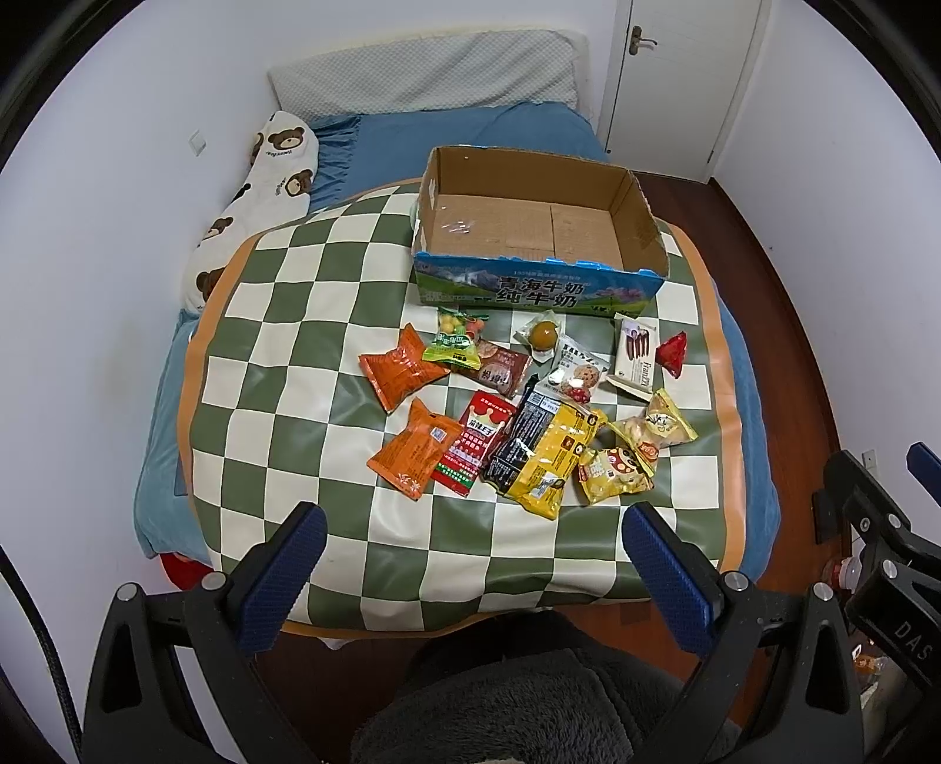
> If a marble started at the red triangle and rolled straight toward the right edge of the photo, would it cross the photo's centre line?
no
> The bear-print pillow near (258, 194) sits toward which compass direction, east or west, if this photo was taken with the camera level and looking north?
west
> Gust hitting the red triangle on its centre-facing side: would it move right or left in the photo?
right
